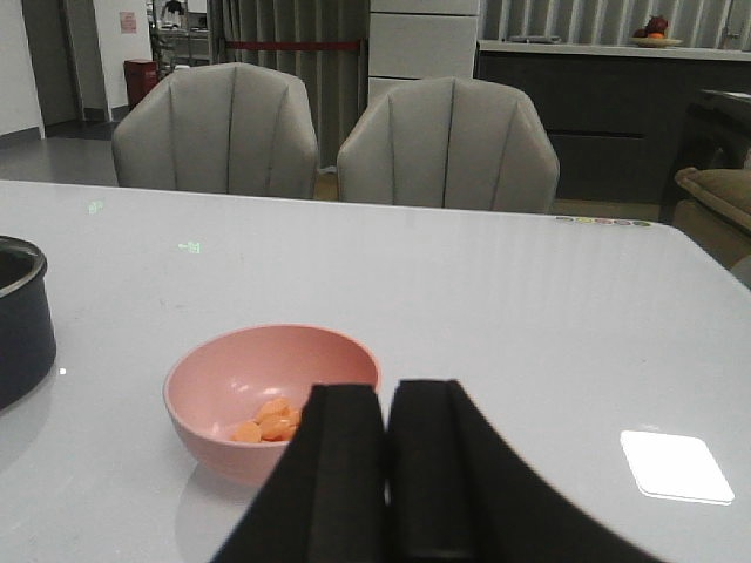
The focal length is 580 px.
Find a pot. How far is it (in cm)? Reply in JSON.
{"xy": [27, 337], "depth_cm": 42.5}
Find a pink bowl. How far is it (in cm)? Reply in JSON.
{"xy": [243, 368], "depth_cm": 42.0}
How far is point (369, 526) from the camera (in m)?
0.077
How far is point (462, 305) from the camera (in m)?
0.610
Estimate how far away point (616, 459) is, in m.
0.399
